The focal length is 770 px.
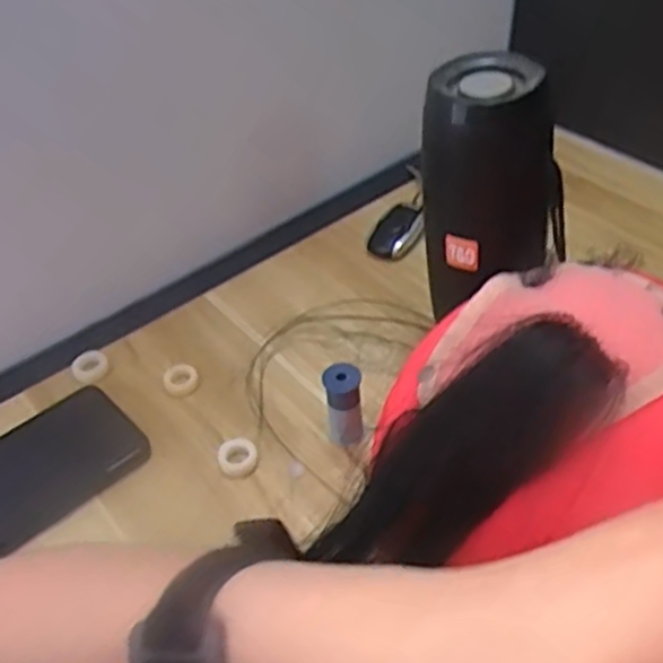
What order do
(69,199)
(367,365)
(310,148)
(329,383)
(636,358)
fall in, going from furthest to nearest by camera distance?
(310,148) → (367,365) → (329,383) → (69,199) → (636,358)

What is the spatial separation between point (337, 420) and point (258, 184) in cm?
19.7

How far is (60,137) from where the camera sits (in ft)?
1.083

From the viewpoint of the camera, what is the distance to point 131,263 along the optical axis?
0.514 meters

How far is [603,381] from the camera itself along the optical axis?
31.6 centimetres

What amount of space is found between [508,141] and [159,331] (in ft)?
0.896

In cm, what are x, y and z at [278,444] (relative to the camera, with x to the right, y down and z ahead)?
(-3.2, 6.7, 46.0)

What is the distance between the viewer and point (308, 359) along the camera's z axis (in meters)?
0.518

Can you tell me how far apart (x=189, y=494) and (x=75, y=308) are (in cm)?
16.2

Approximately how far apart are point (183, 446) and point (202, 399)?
0.126 feet

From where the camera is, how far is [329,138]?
1.887 feet

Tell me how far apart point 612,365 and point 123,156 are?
258 millimetres

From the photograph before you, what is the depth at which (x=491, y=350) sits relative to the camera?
0.335 m

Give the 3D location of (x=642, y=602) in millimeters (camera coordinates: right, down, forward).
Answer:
(60, 53, 150)

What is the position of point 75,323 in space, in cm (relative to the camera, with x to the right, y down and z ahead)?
(-17.8, -0.5, 53.6)

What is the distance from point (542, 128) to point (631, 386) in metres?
0.154

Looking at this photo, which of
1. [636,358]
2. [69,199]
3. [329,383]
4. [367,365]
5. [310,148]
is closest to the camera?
[636,358]

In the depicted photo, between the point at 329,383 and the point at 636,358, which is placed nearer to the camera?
the point at 636,358

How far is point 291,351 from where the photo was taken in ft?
1.709

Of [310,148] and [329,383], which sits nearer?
[329,383]

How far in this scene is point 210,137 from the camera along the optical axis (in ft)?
1.520

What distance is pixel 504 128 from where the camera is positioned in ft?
1.309
